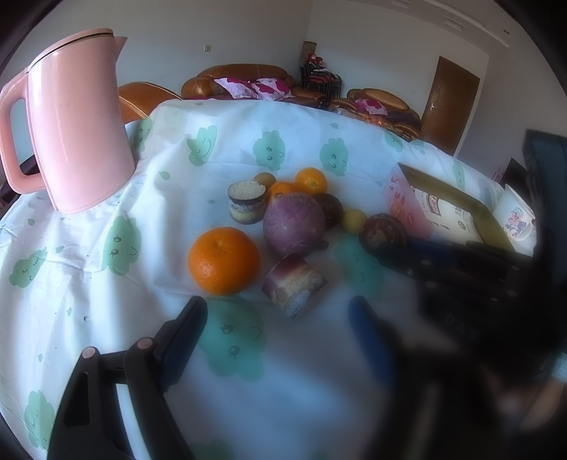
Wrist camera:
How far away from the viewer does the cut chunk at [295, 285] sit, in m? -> around 0.12 meters
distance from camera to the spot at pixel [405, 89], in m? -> around 2.74 meters
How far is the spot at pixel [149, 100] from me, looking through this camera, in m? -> around 0.77 meters
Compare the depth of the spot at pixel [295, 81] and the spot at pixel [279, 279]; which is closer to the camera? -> the spot at pixel [279, 279]
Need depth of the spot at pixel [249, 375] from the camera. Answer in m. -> around 0.11 meters
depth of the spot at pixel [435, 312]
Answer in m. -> around 0.08 meters
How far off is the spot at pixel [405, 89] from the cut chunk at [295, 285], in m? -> around 4.53 meters
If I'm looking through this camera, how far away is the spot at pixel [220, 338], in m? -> around 0.12 meters
